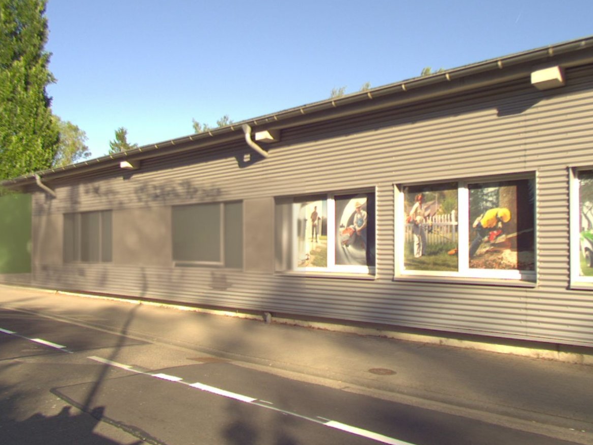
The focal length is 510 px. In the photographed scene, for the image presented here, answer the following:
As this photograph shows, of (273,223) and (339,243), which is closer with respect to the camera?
(339,243)

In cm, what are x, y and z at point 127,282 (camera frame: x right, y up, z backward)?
(-439, -152, -1318)

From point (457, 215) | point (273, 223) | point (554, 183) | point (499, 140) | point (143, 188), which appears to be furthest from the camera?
point (143, 188)

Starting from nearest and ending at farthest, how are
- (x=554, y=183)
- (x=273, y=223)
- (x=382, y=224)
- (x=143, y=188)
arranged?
(x=554, y=183) → (x=382, y=224) → (x=273, y=223) → (x=143, y=188)

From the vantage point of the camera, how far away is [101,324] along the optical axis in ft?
35.8

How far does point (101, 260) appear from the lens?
48.5 ft

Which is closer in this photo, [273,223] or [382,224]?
[382,224]

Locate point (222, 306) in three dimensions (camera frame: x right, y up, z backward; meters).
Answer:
(-1.56, -1.71, -10.65)

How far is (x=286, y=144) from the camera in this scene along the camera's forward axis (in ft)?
31.6

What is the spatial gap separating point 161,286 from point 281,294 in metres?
4.00

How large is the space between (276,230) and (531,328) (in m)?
4.82

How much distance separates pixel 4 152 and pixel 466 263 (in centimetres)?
2160

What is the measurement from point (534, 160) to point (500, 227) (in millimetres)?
992

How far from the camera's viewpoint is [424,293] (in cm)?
757

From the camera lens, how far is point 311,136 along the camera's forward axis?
9.21m

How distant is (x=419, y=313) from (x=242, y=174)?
15.4ft

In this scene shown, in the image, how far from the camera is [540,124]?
653cm

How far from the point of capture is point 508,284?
22.5ft

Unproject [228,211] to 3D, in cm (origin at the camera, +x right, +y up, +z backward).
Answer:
(-150, 24, -1130)

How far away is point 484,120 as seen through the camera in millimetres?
7197

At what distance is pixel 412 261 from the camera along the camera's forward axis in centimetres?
791

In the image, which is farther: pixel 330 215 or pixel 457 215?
pixel 330 215

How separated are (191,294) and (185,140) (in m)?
3.29
